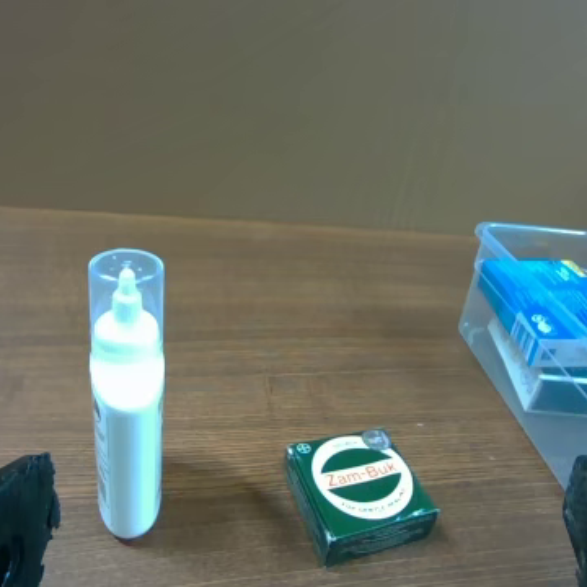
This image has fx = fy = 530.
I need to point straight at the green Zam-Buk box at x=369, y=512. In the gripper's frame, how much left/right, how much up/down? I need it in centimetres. Go 3 cm to the right and 14 cm down.
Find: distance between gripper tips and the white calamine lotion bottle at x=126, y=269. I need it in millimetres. 139 mm, roughly.
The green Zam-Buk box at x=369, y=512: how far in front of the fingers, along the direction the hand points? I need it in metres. 0.12 m.
